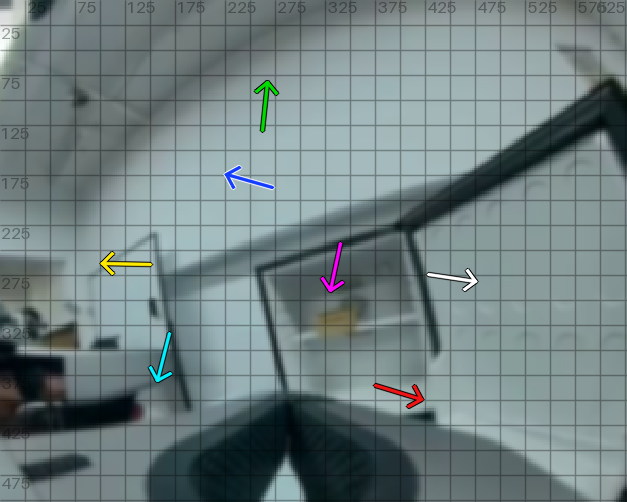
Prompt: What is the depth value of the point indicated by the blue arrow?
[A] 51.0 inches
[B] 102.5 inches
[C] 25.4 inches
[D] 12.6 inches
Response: A

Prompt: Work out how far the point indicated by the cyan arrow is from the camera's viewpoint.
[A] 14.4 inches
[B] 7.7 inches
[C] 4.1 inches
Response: C

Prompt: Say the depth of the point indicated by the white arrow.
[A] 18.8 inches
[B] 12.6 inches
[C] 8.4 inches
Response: B

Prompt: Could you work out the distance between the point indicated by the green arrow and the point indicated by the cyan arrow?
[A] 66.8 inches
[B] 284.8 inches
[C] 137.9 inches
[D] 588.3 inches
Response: A

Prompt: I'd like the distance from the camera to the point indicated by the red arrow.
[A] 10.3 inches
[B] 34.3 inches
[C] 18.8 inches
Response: C

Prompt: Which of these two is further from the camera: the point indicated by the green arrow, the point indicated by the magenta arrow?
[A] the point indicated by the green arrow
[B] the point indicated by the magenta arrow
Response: A

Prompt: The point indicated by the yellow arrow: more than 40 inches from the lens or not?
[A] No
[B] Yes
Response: B

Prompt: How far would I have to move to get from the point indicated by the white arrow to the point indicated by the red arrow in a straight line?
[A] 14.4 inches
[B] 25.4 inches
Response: A

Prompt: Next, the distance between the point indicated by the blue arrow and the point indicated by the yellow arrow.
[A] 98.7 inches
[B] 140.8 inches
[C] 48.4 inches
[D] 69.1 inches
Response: D

